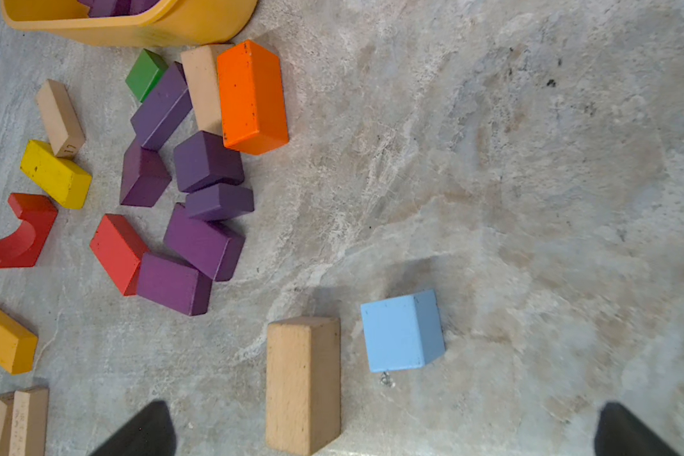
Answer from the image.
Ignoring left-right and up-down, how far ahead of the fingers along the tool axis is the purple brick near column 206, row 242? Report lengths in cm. Along the tool axis, the purple brick near column 206, row 242 sits beyond the tool tip by 19.6 cm.
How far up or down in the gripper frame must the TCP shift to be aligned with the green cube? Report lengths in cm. In the wrist view, the vertical jog that puts the tool tip in line with the green cube is 0.5 cm up.
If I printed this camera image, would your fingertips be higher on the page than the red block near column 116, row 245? No.
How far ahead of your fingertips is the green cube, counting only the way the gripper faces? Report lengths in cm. The forward distance from the fingertips along the gripper's axis to the green cube is 30.1 cm.
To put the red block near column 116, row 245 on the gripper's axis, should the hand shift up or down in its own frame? In gripper coordinates, the vertical direction toward the red block near column 116, row 245 is down.
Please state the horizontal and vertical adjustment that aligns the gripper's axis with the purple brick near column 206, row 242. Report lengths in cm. The in-plane displacement from the gripper axis to the purple brick near column 206, row 242 amounts to 13.7 cm left and 8.8 cm down.
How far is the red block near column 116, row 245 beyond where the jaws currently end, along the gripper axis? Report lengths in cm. Along the gripper's pointing direction, the red block near column 116, row 245 lies ahead of the fingertips by 23.0 cm.
